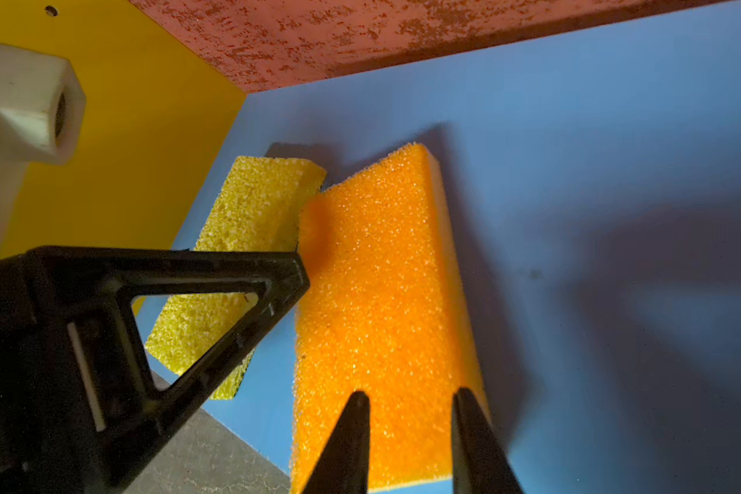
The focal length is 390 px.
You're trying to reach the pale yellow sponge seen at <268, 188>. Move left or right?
left

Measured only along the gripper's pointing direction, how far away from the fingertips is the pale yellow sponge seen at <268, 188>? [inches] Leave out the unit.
6

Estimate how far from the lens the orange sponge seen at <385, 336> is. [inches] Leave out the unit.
5

